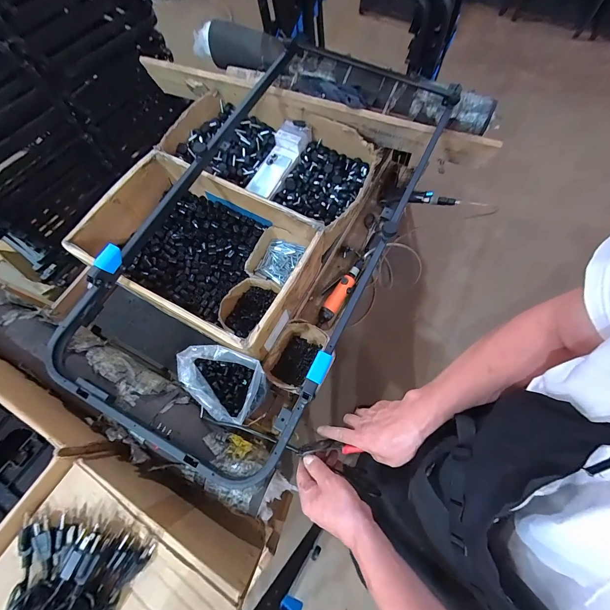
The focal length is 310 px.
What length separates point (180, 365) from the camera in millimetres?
637

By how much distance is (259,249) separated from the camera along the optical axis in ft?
2.71

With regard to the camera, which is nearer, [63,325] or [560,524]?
[560,524]

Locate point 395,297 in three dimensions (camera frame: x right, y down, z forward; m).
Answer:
(0.447, -0.037, 1.527)

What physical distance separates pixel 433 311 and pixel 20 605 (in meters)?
1.60

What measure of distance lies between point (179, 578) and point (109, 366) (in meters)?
0.38

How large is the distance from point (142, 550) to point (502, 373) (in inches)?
22.63

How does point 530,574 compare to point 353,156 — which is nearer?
point 530,574

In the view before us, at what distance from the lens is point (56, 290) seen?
5.132ft

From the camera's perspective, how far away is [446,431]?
1.485ft

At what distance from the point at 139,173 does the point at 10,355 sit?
1.694 feet

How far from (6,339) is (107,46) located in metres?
1.73

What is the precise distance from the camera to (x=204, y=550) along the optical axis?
18.64 inches

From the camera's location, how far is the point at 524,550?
0.854 ft

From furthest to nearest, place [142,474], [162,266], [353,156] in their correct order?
[353,156] > [162,266] > [142,474]

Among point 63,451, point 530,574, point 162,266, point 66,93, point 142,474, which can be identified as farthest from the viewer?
point 66,93

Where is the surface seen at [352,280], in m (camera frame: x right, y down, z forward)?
(0.135, -0.069, 0.862)

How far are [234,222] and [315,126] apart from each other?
397 mm

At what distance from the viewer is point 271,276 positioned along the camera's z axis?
0.84 metres

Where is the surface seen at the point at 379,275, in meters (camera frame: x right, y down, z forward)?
(0.363, -0.143, 1.504)

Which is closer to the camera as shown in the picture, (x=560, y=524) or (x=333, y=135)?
(x=560, y=524)

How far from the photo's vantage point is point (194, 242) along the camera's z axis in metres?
0.88

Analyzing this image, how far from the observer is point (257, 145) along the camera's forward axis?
99.3cm
